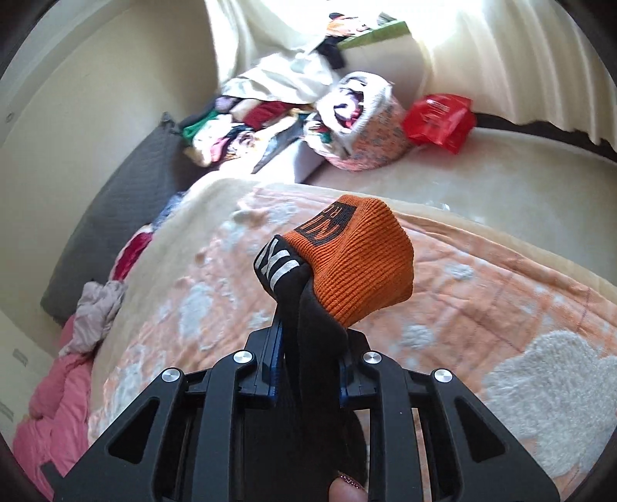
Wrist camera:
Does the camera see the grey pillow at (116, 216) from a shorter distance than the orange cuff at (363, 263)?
no
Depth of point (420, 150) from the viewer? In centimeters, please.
Somewhere near 105.6 centimeters.
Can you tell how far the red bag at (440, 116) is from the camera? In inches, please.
Approximately 32.8 inches.
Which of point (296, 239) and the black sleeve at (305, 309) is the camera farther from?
point (296, 239)
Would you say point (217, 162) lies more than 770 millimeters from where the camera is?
yes
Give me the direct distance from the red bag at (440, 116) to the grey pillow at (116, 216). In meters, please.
That's roughly 2.264 meters.
